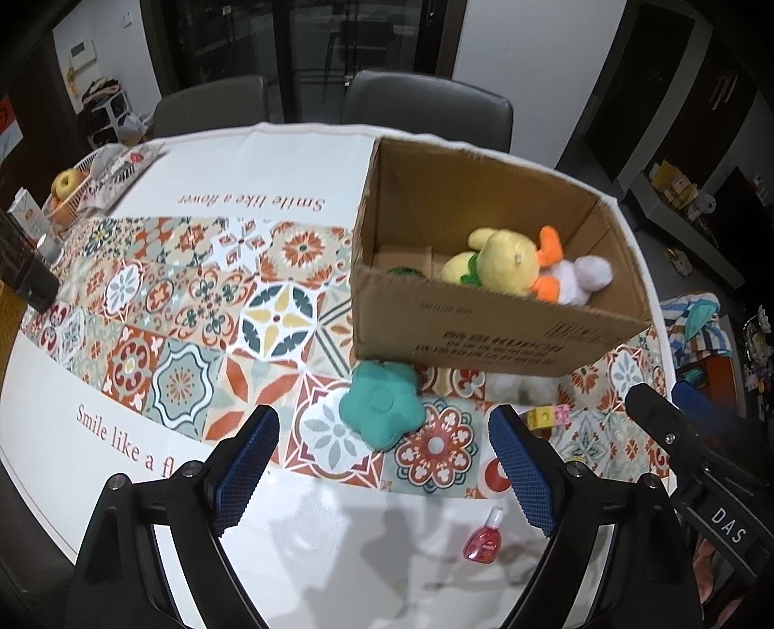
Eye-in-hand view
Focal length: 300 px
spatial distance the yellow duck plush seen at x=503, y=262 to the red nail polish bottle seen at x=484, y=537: 25.2 centimeters
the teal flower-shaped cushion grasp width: 7.4 centimeters
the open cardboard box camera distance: 22.1 centimeters
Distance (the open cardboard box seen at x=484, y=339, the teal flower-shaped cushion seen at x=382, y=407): 10.0 centimeters
